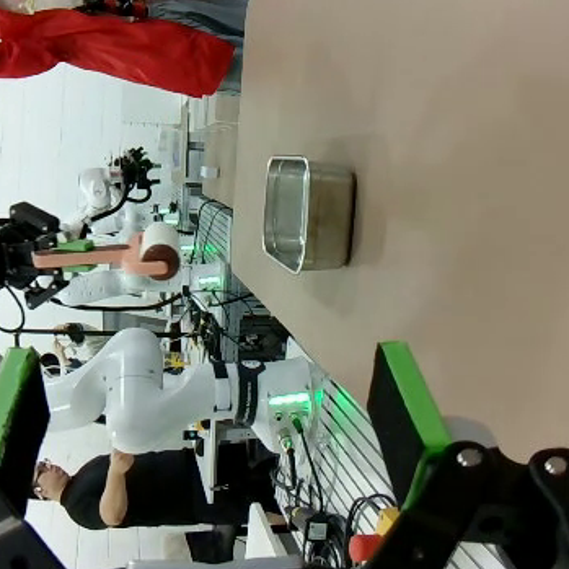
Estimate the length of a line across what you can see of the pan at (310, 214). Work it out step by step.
Real span ≈ 11.8 cm
Edges: (305, 272), (313, 160)
Apparent span = √((313 − 305)² + (272 − 160)²) = 112 px
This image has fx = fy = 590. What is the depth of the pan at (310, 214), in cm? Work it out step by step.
Distance = focal length × real span ÷ apparent span = 590 × 11.8 ÷ 112 = 62.2 cm
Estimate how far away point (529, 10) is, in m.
0.333
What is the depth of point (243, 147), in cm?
121.5
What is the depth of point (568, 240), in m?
0.295
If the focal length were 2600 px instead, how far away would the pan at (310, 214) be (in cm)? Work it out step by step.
Distance = focal length × real span ÷ apparent span = 2600 × 11.8 ÷ 112 = 273.9 cm
